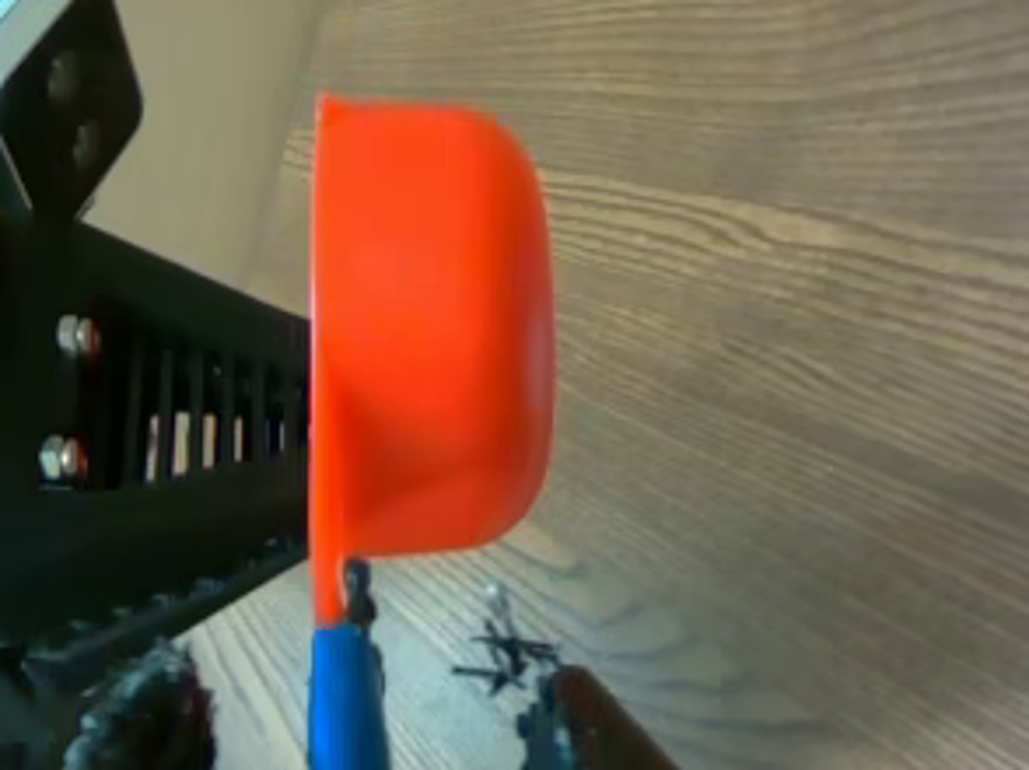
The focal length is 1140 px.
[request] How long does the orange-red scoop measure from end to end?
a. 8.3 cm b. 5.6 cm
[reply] b. 5.6 cm
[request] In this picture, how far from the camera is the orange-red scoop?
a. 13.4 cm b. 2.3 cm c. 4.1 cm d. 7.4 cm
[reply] a. 13.4 cm
